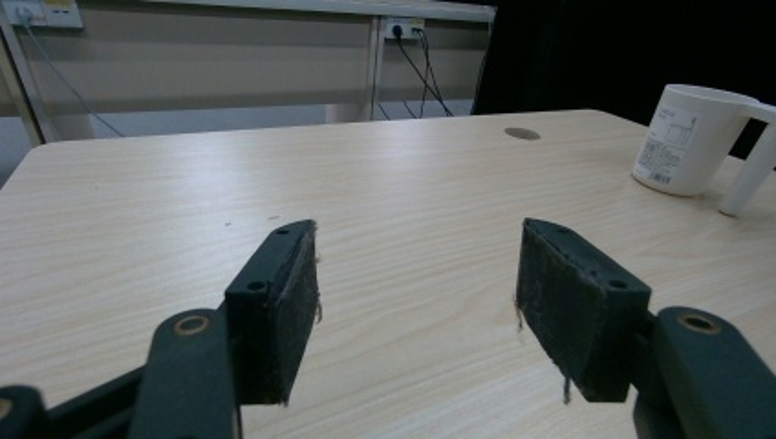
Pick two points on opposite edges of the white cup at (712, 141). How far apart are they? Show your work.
Actual size ≈ 10.4 cm
Endpoints: (694, 194), (730, 92)
Size in the image = √((730 − 694)² + (194 − 92)²) = 108 px
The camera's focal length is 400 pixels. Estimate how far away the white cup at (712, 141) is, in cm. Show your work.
Depth = focal length × actual size / size in the image = 400 × 10.4 / 108 = 38.5 cm
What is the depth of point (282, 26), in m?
1.41
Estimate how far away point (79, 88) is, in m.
1.25
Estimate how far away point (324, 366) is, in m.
0.19
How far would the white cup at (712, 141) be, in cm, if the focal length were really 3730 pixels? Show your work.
Depth = focal length × actual size / size in the image = 3730 × 10.4 / 108 = 359.2 cm
